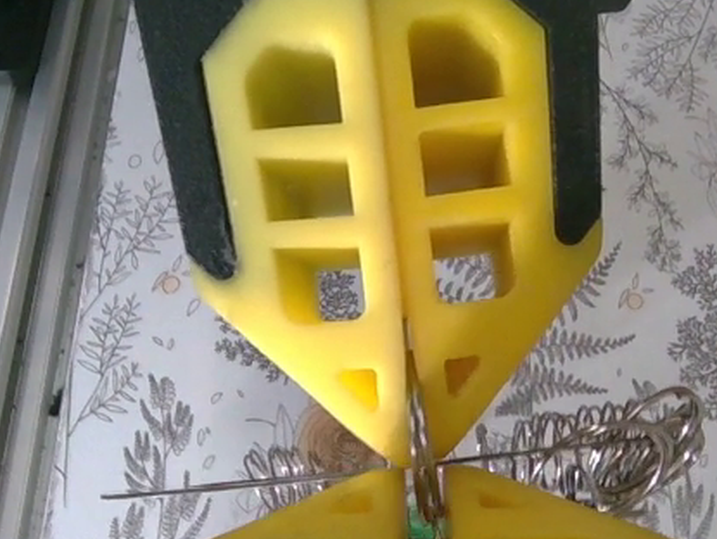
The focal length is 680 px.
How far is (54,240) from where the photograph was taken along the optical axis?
306mm

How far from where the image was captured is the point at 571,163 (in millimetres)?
80

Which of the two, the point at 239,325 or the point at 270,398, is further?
the point at 270,398

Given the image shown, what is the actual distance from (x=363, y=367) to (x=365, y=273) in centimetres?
1.2

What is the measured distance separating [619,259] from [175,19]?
0.26m

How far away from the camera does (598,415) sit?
27.7 cm

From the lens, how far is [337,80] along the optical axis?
0.08 metres

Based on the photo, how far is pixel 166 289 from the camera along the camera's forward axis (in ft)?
0.97

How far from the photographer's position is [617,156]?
31.7 centimetres

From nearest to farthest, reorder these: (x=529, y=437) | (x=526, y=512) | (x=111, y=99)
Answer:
(x=526, y=512) < (x=529, y=437) < (x=111, y=99)

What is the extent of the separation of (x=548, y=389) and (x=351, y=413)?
0.21 metres

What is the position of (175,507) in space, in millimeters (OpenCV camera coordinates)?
(-70, 91, 268)

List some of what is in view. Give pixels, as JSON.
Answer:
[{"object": "green key", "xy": [420, 529]}, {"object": "keyring", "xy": [619, 443]}]

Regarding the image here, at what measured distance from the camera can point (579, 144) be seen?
79 millimetres

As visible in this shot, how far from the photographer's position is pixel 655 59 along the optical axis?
335 millimetres

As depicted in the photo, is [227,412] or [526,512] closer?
[526,512]

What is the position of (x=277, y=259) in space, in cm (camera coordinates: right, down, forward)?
(-1.0, -0.1, 8.6)
